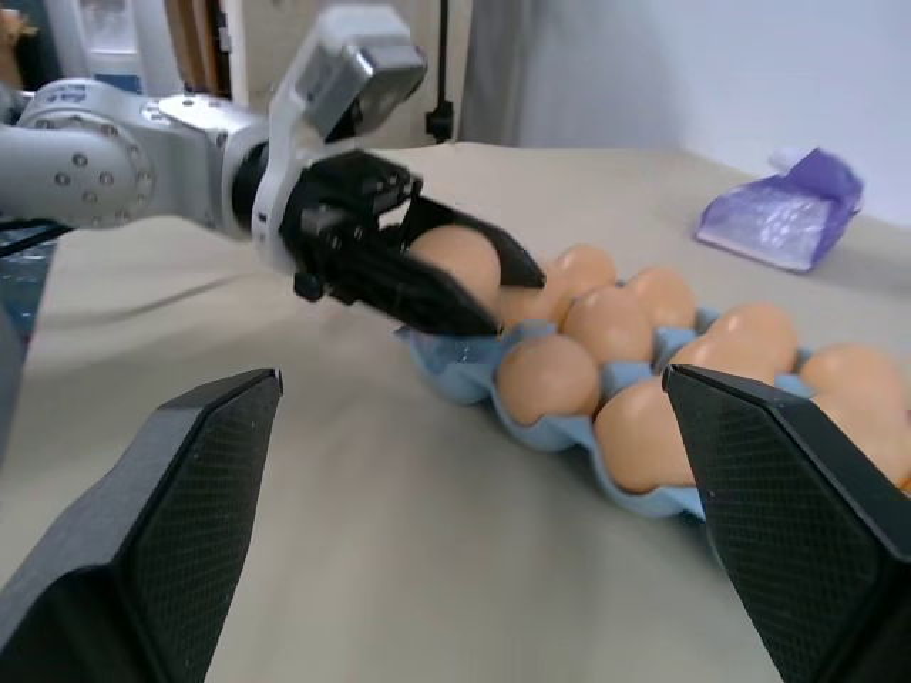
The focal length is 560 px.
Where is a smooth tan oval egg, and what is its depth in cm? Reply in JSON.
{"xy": [662, 290], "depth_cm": 30.2}
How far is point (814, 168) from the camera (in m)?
0.510
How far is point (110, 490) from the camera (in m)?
0.062
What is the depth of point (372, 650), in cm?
16.0
